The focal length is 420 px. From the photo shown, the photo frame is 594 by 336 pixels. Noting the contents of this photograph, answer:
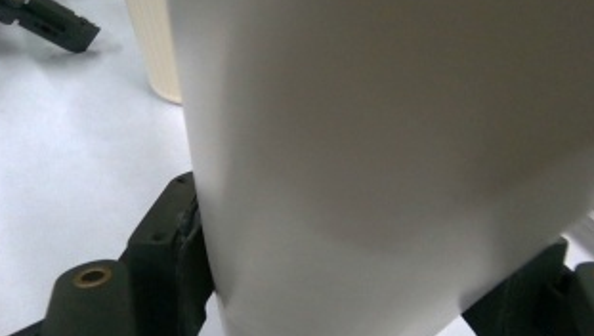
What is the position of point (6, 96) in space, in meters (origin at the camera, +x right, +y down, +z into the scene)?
(-0.174, -0.043, 0.243)

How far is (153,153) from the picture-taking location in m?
0.223

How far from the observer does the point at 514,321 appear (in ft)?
0.255

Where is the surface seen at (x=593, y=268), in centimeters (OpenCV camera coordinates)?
(5.0, 1.7, 7.0)

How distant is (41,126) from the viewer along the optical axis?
230 millimetres

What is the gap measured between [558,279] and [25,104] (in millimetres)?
271

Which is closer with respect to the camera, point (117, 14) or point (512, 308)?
point (512, 308)

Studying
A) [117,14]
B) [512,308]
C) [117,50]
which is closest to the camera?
[512,308]

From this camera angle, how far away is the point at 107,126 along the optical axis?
23.2 cm

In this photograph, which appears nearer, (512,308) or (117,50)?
(512,308)

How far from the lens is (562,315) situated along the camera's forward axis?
71mm

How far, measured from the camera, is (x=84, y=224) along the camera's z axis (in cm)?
19.5

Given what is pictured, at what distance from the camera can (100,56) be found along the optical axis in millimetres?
268

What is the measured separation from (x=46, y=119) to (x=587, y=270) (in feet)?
0.842

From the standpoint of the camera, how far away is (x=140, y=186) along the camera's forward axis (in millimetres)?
210

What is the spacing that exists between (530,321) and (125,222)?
173 millimetres

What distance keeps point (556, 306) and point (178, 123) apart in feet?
0.675

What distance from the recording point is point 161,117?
239mm

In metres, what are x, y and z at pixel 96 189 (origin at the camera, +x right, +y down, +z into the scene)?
(-0.102, 0.011, 0.207)

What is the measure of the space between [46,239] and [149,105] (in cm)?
9.4

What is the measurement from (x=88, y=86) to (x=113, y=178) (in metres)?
0.076

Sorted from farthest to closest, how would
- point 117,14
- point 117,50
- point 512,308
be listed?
point 117,14 > point 117,50 > point 512,308
